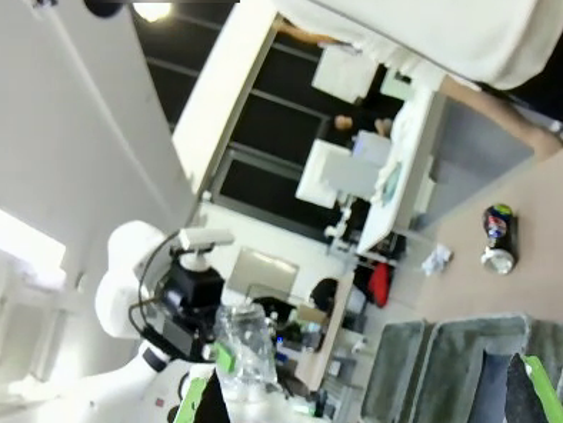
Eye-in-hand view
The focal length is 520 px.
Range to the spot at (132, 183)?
4.20 meters
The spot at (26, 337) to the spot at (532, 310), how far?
3.10 meters
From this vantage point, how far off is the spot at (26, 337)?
2.97 meters
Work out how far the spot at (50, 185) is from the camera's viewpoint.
2.88 meters
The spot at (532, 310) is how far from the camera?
0.65 meters
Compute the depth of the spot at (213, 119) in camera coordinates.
6.88 meters
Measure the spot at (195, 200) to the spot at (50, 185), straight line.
3.84 meters
